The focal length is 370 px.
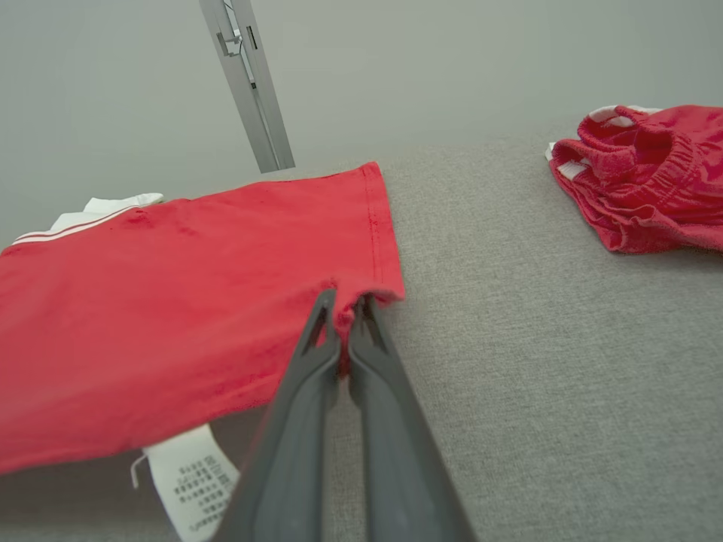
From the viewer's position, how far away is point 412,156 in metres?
0.411

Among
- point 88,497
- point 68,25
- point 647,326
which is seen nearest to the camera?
point 88,497

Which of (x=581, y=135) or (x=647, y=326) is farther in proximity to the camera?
(x=581, y=135)

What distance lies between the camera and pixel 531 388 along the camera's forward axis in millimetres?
188

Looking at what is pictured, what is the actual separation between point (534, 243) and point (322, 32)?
0.552 metres

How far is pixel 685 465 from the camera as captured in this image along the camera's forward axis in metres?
0.158

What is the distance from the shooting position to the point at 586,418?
0.575 feet

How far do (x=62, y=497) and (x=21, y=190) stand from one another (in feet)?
2.889

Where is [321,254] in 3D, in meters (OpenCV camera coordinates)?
(-0.030, -0.012, 0.272)

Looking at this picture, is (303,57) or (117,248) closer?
(117,248)

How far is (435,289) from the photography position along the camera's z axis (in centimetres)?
24.2

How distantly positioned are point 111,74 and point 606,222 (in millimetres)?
788

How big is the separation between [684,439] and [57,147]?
98.3 cm

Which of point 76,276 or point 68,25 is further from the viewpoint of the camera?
point 68,25

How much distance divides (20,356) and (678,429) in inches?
14.93

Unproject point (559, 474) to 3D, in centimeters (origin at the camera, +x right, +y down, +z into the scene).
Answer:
(8.3, 8.6, 16.1)

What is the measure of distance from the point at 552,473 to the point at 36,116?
0.953m

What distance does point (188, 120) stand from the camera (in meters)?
0.686

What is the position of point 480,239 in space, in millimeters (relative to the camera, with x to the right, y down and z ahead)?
(84, -22, 273)

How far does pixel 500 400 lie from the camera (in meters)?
0.185

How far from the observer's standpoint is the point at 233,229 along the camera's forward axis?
31.9 centimetres

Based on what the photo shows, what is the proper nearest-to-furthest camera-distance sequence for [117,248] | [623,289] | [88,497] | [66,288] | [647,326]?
1. [88,497]
2. [647,326]
3. [623,289]
4. [66,288]
5. [117,248]

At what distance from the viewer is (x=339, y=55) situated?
63.9 centimetres
